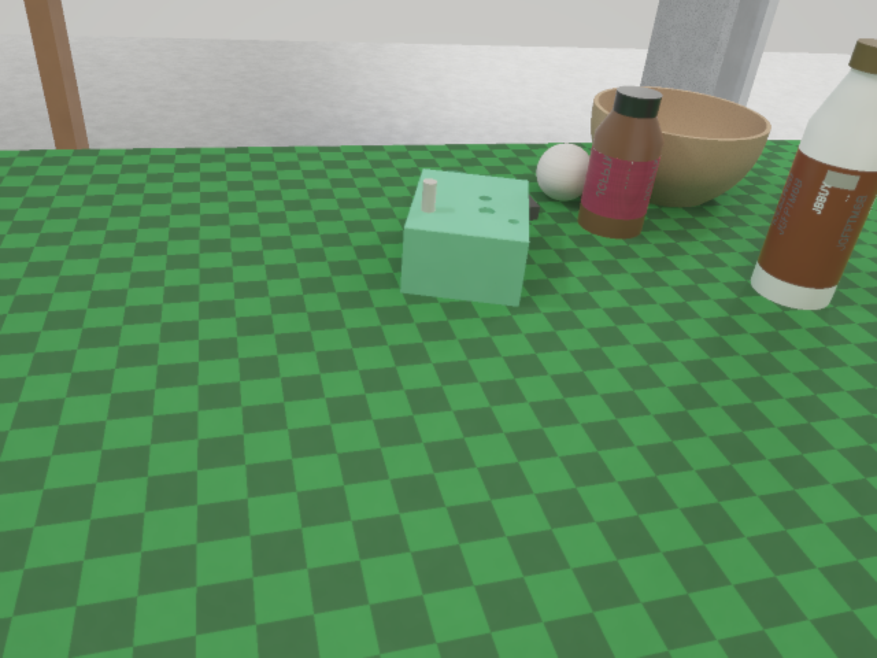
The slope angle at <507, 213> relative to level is 1°.
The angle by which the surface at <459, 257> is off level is 90°.
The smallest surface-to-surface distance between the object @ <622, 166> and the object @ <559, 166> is 0.7 cm.
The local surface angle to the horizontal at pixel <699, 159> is 83°.
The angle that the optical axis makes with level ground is 33°.
